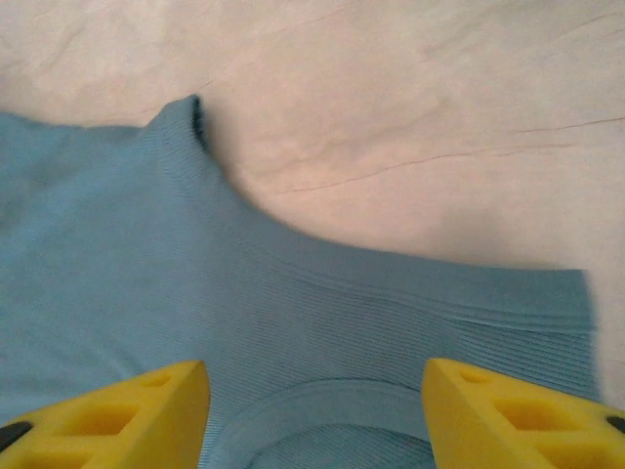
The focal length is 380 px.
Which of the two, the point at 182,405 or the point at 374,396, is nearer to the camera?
the point at 182,405

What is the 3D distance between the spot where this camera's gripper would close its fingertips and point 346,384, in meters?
0.078

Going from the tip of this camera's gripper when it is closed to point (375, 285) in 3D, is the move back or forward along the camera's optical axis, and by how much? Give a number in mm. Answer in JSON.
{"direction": "forward", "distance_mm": 68}

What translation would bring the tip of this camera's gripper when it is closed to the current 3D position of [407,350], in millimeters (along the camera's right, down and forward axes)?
(39, 11, 62)

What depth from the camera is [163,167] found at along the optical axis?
202mm

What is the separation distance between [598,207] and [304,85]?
126 millimetres

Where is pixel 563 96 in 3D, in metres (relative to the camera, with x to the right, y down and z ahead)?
(0.092, -0.050, 0.137)

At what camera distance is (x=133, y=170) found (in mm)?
210

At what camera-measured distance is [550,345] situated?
0.135m

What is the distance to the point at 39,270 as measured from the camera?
9.35 inches

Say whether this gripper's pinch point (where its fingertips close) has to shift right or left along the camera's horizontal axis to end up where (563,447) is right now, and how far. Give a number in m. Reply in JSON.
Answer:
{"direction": "right", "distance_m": 0.037}

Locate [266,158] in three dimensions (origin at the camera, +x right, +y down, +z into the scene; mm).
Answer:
(-20, -36, 181)

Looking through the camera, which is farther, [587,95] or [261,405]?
[261,405]

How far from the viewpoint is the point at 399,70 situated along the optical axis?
158mm

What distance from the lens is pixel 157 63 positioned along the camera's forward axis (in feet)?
0.672

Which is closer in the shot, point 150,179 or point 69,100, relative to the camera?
point 150,179

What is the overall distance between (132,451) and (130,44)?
0.220 meters

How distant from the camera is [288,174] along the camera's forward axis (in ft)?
0.579

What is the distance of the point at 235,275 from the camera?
7.34 inches

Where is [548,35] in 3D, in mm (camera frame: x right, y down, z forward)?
(88, -73, 139)

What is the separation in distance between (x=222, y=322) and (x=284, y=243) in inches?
2.04

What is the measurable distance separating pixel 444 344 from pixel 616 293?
6.1 cm

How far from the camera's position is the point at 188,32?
0.197 metres

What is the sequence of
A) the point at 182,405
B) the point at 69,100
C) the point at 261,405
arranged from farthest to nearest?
the point at 69,100 > the point at 261,405 > the point at 182,405

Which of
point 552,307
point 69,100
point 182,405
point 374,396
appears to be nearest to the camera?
point 182,405

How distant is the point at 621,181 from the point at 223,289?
16.7cm
